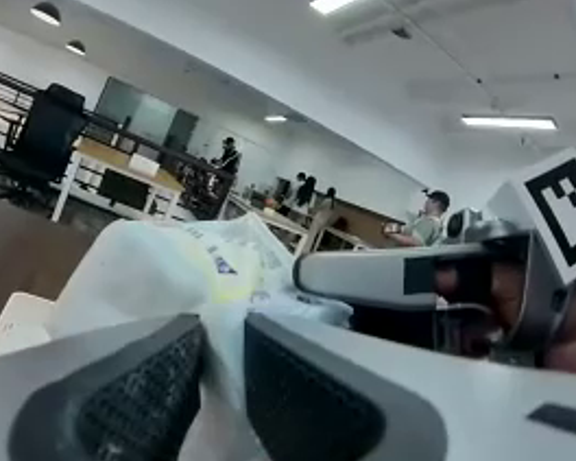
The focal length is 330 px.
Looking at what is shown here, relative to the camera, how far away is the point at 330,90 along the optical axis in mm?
4248

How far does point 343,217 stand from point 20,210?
5799mm

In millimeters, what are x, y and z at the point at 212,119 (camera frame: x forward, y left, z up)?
(4958, 1186, 1781)

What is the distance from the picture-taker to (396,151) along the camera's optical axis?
5108mm

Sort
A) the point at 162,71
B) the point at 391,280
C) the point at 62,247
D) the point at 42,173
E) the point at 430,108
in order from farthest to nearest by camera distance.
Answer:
the point at 430,108 → the point at 162,71 → the point at 42,173 → the point at 62,247 → the point at 391,280

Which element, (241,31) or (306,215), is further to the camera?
(306,215)

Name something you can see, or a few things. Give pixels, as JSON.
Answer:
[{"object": "packet", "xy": [177, 272]}]

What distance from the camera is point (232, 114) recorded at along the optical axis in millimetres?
5063

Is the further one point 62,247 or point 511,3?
point 511,3

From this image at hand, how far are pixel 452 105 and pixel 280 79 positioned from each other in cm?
283.2

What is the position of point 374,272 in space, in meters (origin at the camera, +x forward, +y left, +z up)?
(0.185, -0.047, -0.023)

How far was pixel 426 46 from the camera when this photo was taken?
3625mm

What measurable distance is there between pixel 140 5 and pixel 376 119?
3.619 meters

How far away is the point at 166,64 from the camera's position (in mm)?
4398

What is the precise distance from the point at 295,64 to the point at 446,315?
4.287 m

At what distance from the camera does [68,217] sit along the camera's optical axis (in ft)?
8.623

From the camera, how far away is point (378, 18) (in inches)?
135.79

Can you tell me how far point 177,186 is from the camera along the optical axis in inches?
107.08
